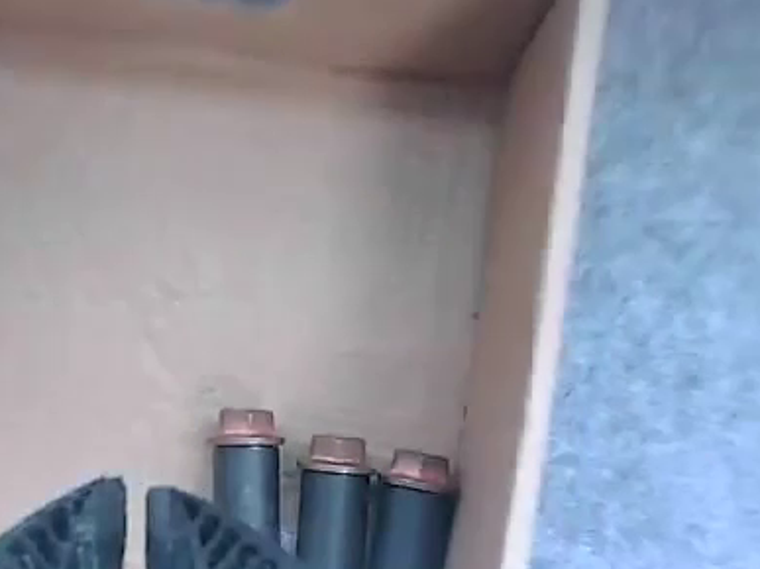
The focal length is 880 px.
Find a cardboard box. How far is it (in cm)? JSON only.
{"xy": [44, 210], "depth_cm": 27.2}
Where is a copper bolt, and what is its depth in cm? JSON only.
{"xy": [244, 426], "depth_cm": 23.9}
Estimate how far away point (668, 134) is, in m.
0.240
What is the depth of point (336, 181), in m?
0.256
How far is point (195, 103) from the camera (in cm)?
26.7
